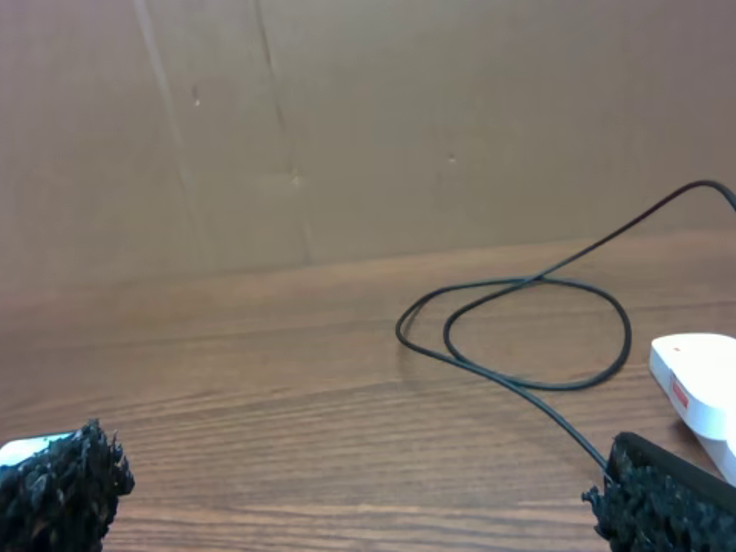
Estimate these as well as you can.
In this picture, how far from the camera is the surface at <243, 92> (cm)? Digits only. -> 57.6
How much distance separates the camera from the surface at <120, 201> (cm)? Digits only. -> 64.9
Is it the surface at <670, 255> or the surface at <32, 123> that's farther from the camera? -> surface at <32, 123>
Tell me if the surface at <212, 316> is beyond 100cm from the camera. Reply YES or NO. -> NO
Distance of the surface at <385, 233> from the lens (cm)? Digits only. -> 62.8
